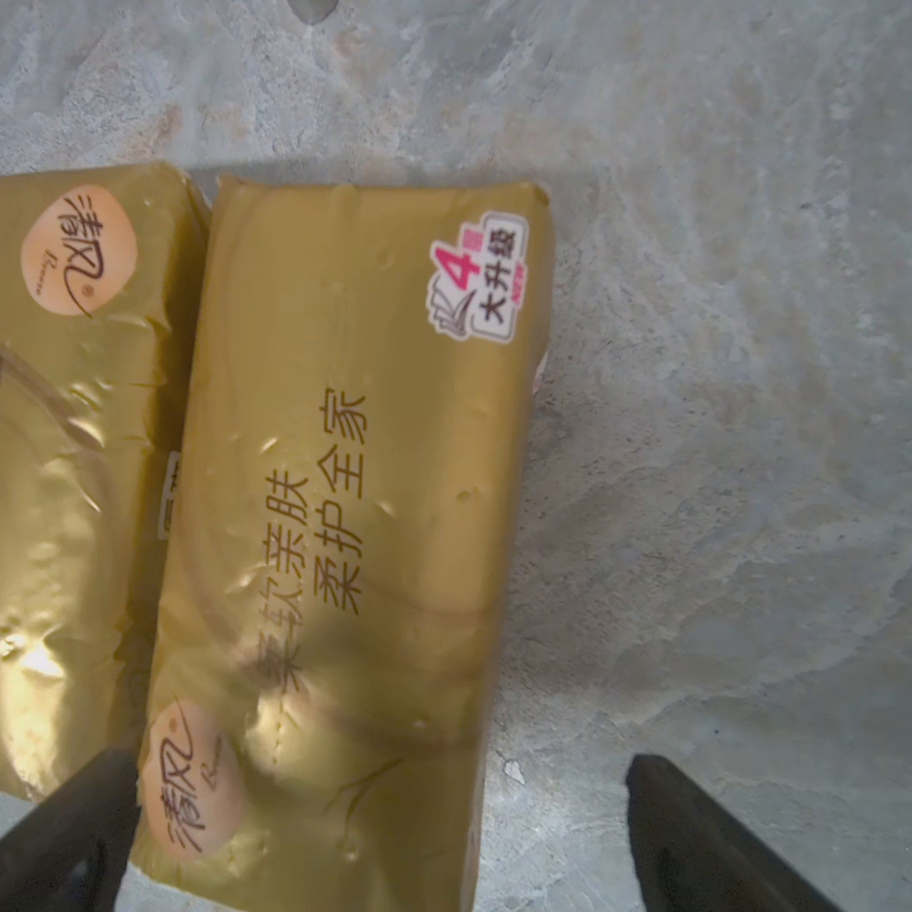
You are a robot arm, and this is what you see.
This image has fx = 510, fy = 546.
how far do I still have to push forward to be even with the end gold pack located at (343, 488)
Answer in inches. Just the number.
1.3
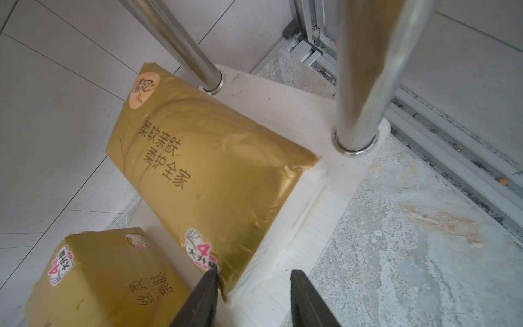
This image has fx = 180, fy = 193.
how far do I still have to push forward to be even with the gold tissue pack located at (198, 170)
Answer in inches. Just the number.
1.0
